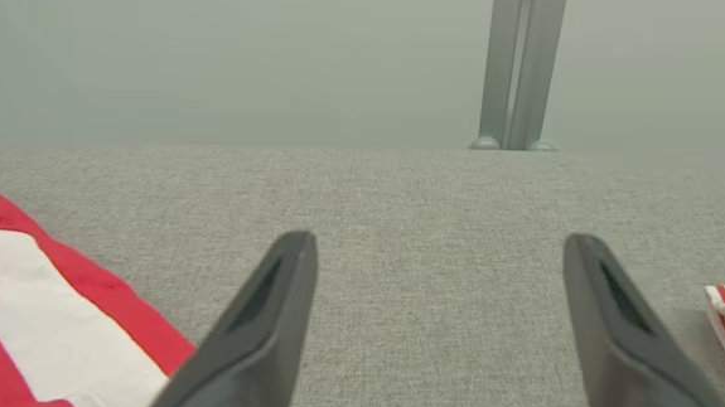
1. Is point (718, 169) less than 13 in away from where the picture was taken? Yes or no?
No.
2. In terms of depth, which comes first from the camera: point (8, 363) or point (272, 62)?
Point (8, 363).
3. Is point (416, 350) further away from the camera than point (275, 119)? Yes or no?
No.
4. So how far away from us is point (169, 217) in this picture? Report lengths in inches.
13.6 in.
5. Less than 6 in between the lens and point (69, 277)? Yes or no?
No.
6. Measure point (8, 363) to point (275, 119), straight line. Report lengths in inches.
21.4 in.
